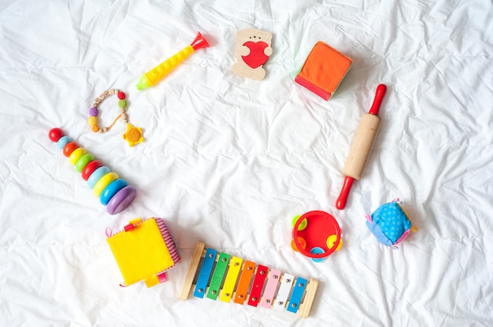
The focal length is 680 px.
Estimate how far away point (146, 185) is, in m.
1.150
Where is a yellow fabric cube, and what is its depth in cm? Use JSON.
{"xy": [141, 252], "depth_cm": 107.8}
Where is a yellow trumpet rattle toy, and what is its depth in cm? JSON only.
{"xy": [170, 64], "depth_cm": 116.2}
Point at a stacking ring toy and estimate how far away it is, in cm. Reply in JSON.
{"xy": [96, 174], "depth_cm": 112.4}
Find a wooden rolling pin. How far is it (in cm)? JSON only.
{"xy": [361, 147], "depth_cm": 113.1}
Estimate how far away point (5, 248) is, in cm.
113.5
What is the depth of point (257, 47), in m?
1.174
